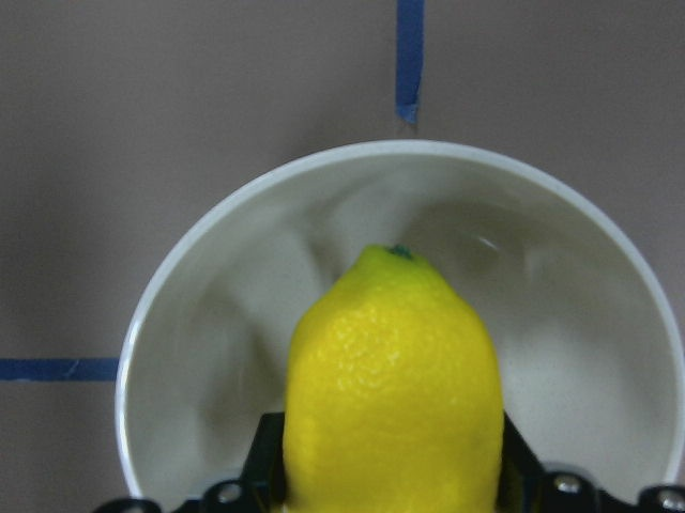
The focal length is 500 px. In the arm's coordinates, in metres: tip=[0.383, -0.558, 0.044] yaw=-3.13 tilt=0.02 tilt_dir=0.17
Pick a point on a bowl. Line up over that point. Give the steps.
Bowl: pixel (574, 309)
Where the gripper would land: (381, 435)
Gap right in the image ~ 0.061 m
Gap up in the image ~ 0.040 m
Image right, in the arm's axes = (cos(yaw), sin(yaw)) = (cos(-3.13), sin(-3.13)) = (-1.000, -0.012)
Image up, in the arm's axes = (-sin(yaw), cos(yaw)) = (0.012, -1.000)
Move = gap right * image right + gap up * image up = 0.061 * (-1.000, -0.012) + 0.040 * (0.012, -1.000) = (-0.061, -0.041) m
Target = tip + move = (0.383, -0.558) + (-0.061, -0.041) = (0.322, -0.599) m
Distance to move = sqrt((-0.061)**2 + (-0.041)**2) = 0.073 m
Lined up to begin with (within 0.02 m)? 0.073 >= 0.02, so no
